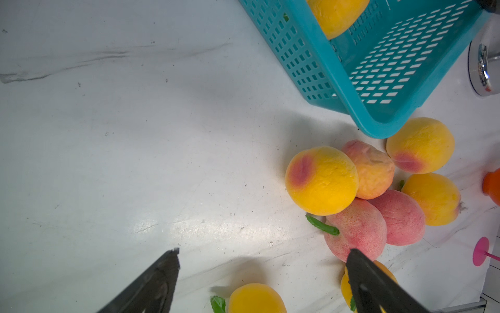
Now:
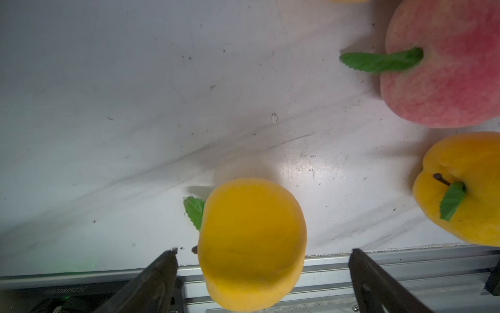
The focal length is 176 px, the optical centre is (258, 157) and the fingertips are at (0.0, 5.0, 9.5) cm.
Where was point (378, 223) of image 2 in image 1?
[323, 307]
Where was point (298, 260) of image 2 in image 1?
out of view
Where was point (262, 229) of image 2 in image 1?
out of view
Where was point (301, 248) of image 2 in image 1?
out of view
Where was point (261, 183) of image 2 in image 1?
[261, 287]
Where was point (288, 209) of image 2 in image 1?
[277, 303]
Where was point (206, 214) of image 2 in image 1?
[229, 309]
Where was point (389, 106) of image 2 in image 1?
[327, 244]
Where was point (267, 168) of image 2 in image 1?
[262, 273]
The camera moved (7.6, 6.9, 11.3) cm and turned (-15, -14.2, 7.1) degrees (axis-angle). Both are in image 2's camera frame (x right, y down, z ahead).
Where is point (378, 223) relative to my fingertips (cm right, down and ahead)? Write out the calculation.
In image 1: (323, 307)
Lens distortion: small, but non-square pixels can throw off triangulation
Depth by eye: about 18.6 cm
Right of the camera: about 12.7 cm
Down from the camera: about 6.5 cm
Offset = (right, down, depth) - fingertips = (12.7, 6.5, 18.6) - (0.0, 5.0, 9.5) = (12.7, 1.5, 9.1) cm
If I closed now, would that point be between the fingertips? no
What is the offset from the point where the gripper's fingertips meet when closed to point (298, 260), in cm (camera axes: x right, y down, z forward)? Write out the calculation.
In image 1: out of view, so can't triangulate
Depth by eye: about 9.8 cm
Right of the camera: about 2.2 cm
Down from the camera: about 5.4 cm
Offset = (right, down, depth) - fingertips = (2.2, 5.4, 9.8) - (0.0, 5.0, 9.5) = (2.2, 0.4, 0.3) cm
If I closed now, would that point be between the fingertips? maybe
